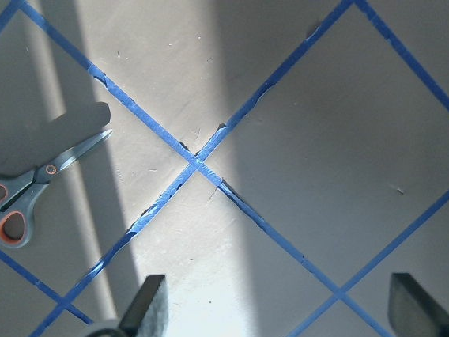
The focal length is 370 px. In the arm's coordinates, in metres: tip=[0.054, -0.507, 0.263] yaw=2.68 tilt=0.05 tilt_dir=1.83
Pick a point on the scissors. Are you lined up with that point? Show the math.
Scissors: pixel (16, 194)
Where the gripper would land: (259, 168)
Error right in the picture: about -0.261 m
Error up in the picture: about -0.019 m
Picture right, in the arm's axes = (cos(yaw), sin(yaw)) = (cos(2.68), sin(2.68)) = (-0.895, 0.445)
Picture up, in the arm's axes = (-sin(yaw), cos(yaw)) = (-0.445, -0.895)
Move = error right * picture right + error up * picture up = -0.261 * (-0.895, 0.445) + (-0.019) * (-0.445, -0.895) = (0.242, -0.099) m
New position = tip + move = (0.054, -0.507) + (0.242, -0.099) = (0.296, -0.606) m
Distance to move = sqrt(0.242^2 + (-0.099)^2) = 0.261 m
Lined up (within 0.02 m)? 0.261 >= 0.02, so no
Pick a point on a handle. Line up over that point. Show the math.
Handle: pixel (13, 227)
Where the gripper would land: (259, 168)
Error right in the picture: about -0.276 m
Error up in the picture: about -0.059 m
Picture right, in the arm's axes = (cos(yaw), sin(yaw)) = (cos(2.68), sin(2.68)) = (-0.895, 0.445)
Picture up, in the arm's axes = (-sin(yaw), cos(yaw)) = (-0.445, -0.895)
Move = error right * picture right + error up * picture up = -0.276 * (-0.895, 0.445) + (-0.059) * (-0.445, -0.895) = (0.273, -0.070) m
New position = tip + move = (0.054, -0.507) + (0.273, -0.070) = (0.327, -0.577) m
Distance to move = sqrt(0.273^2 + (-0.070)^2) = 0.282 m
Lined up to begin with (within 0.02 m)? 0.282 >= 0.02, so no
